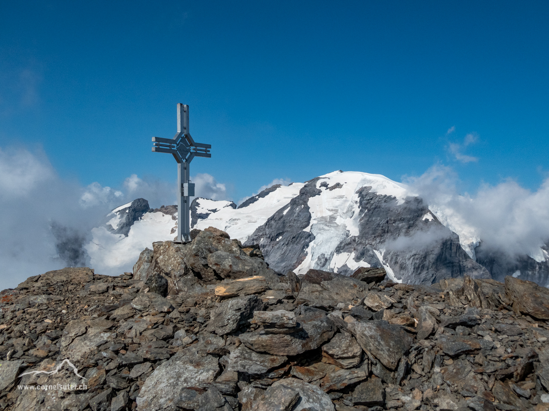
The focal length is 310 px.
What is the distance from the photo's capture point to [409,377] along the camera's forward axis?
277 inches

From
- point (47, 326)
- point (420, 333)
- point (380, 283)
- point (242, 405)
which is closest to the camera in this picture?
point (242, 405)

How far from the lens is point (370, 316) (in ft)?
29.4

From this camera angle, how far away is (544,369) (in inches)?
255

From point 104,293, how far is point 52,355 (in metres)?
3.28

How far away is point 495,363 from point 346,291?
4616mm

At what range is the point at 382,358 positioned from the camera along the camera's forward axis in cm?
714

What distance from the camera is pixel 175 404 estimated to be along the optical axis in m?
6.43

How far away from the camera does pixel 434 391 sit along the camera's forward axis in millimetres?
6535

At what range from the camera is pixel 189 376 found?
7203 millimetres

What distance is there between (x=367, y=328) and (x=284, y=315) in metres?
2.13

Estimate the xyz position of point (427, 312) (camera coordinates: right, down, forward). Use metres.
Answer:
(4.28, 3.01, 8.66)

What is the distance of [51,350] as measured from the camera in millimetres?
8758

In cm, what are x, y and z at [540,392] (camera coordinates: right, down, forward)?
(531, 373, 618)

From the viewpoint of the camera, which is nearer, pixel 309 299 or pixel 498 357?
pixel 498 357

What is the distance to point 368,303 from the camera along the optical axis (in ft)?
31.8

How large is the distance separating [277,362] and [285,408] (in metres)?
1.26

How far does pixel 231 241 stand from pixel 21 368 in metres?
7.92

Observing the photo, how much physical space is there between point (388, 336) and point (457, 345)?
154 cm

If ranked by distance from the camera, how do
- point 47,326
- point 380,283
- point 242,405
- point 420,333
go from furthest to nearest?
point 380,283 → point 47,326 → point 420,333 → point 242,405

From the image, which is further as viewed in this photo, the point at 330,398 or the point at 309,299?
the point at 309,299

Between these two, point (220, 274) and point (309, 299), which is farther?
point (220, 274)

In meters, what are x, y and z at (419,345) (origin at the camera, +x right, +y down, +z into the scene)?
(3.58, 3.46, 7.63)
